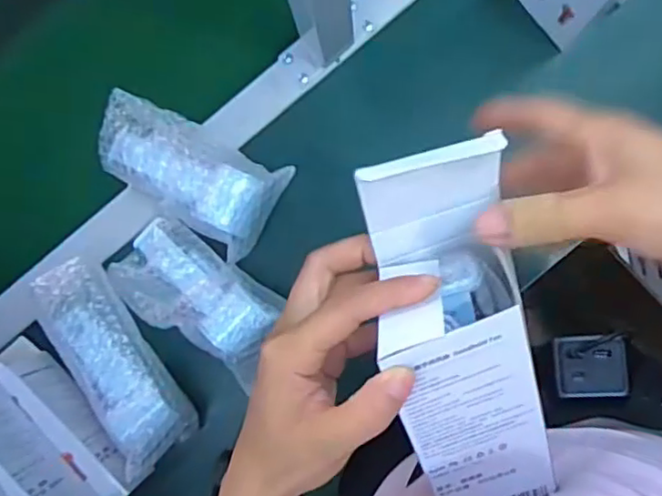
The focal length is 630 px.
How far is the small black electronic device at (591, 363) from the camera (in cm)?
47.5
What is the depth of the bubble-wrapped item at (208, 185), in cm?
61.5
